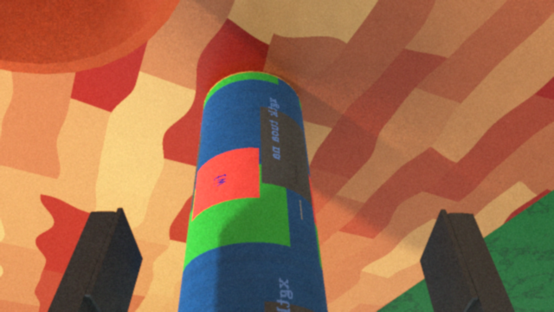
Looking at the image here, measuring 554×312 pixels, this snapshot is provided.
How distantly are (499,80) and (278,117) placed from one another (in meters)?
0.127

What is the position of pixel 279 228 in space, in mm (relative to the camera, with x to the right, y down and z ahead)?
(1, 25, 144)

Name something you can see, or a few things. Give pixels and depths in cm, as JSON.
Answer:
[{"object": "can", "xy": [252, 204], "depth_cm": 14.9}]

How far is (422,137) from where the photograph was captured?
0.251 meters

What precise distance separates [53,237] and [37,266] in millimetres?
50

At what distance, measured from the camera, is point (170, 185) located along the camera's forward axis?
0.273 m

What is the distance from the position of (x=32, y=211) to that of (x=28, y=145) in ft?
0.221

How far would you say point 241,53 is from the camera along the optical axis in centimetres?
20.4

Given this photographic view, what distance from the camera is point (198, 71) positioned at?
211 mm

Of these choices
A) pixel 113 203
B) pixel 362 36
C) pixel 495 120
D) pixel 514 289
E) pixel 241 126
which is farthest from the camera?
pixel 514 289

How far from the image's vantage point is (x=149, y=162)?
0.257 meters

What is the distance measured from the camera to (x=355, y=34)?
199mm

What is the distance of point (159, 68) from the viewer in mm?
208

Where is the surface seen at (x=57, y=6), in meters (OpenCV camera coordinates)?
(-0.061, -0.041, 0.115)

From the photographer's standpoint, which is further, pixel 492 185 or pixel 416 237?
pixel 416 237

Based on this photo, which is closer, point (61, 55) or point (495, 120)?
point (61, 55)

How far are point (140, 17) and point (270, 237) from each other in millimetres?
79

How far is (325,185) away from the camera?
28.0cm
